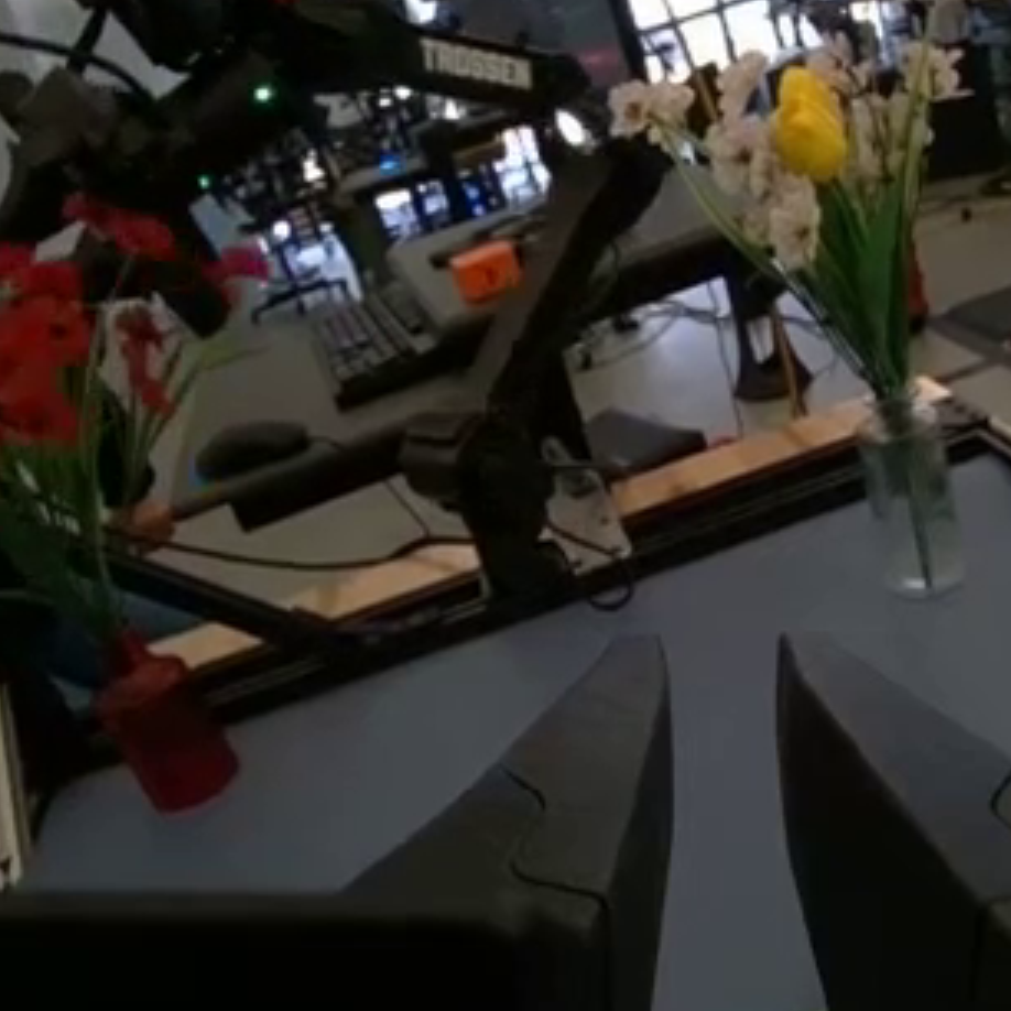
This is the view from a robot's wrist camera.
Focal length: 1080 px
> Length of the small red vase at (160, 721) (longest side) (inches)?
about 4.5 in
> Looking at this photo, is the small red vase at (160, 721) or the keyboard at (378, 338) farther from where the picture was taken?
the keyboard
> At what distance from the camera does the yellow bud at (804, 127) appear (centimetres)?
about 51.6 cm
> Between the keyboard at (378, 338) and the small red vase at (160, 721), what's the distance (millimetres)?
about 653 mm
